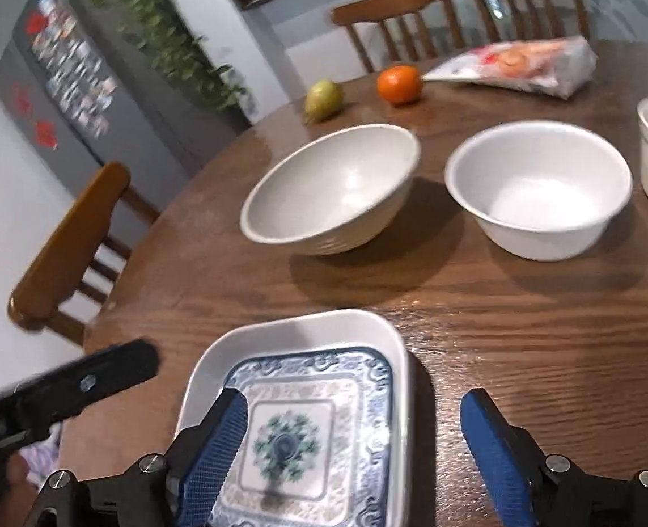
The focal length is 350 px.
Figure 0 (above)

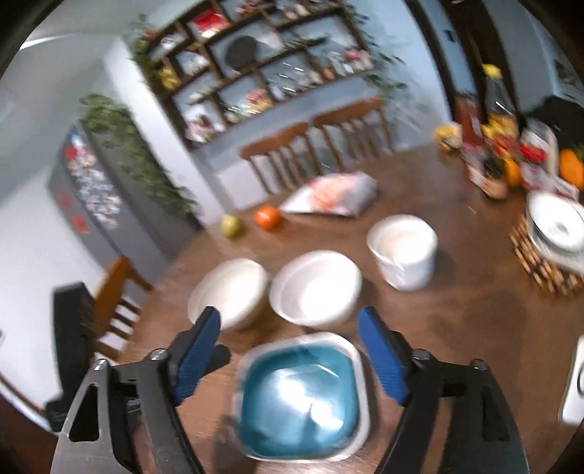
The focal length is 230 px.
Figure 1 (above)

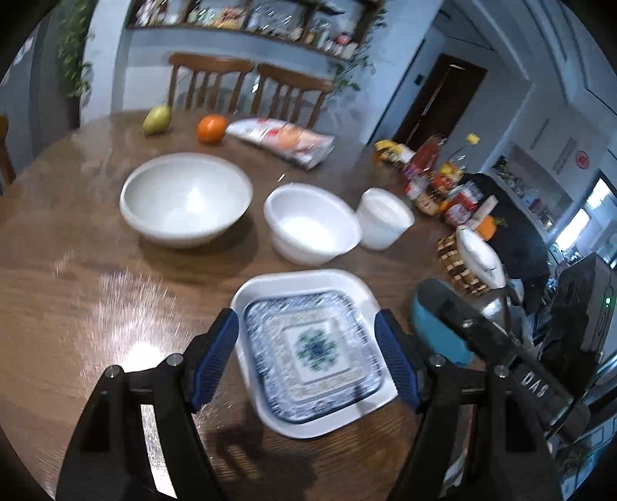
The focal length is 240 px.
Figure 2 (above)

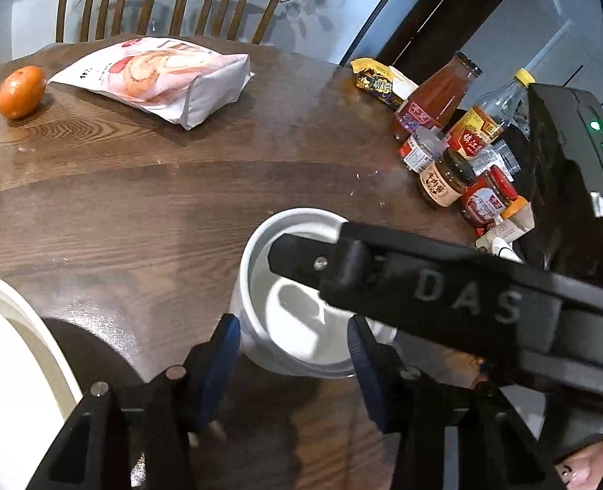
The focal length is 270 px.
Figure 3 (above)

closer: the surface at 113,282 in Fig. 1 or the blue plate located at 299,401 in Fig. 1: The blue plate located at 299,401 in Fig. 1.
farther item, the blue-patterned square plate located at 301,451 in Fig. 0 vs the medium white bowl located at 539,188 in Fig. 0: The medium white bowl.
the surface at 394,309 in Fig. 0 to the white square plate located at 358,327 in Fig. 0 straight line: 3.2 cm.
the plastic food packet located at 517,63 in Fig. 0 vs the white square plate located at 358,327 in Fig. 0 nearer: The white square plate.
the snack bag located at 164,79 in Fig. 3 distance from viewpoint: 16.6 cm.
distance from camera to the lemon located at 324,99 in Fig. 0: 46.9 cm.
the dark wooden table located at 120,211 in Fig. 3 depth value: 15.4 cm.
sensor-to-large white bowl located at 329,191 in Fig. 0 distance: 30.1 cm.
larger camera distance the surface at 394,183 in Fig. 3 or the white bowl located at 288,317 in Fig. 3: The surface at 394,183 in Fig. 3.
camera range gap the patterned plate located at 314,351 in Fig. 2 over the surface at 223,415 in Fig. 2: 6.2 cm.
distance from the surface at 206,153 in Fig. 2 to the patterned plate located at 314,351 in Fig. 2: 36.3 cm.
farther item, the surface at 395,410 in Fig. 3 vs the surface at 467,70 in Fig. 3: The surface at 467,70 in Fig. 3.
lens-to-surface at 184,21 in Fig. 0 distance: 110.1 cm.
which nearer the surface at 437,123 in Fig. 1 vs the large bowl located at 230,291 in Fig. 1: The large bowl located at 230,291 in Fig. 1.
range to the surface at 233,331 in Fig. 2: 10.1 cm.
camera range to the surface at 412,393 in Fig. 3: 6.6 cm.
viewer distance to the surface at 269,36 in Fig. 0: 122.5 cm.
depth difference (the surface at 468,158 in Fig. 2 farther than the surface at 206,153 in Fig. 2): 180.3 cm.
